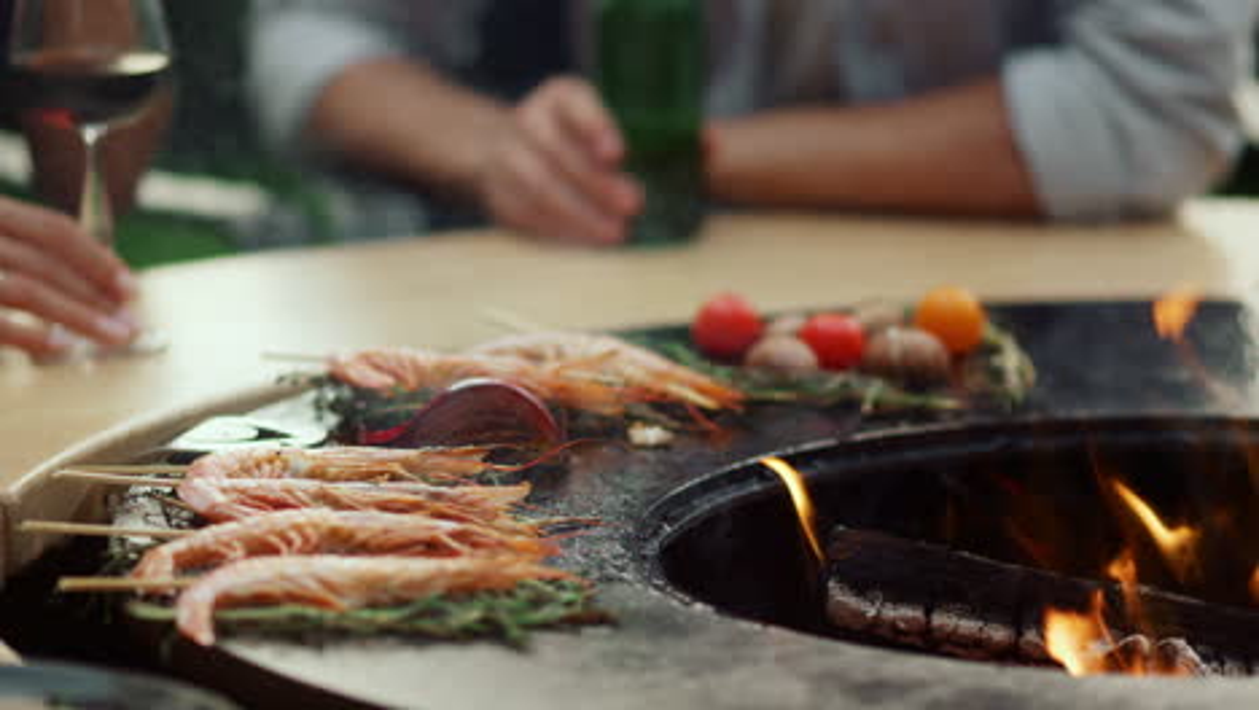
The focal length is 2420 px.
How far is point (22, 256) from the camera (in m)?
1.106
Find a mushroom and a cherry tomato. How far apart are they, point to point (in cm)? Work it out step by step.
Mushroom: at (907, 356), depth ≈ 111.0 cm
Cherry tomato: at (727, 326), depth ≈ 113.7 cm
Difference in the image plane ≈ 8.3 cm
Depth difference = 113.7 − 111.0 = 2.7 cm
Straight-line distance = √(difference in the image plane² + depth difference²) = √(8.3² + 2.7²) = 8.7 cm
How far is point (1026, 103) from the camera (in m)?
1.575
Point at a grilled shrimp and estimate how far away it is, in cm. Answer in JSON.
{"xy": [332, 539], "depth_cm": 84.3}
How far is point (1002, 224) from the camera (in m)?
1.548
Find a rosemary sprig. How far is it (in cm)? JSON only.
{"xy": [423, 614], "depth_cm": 81.2}
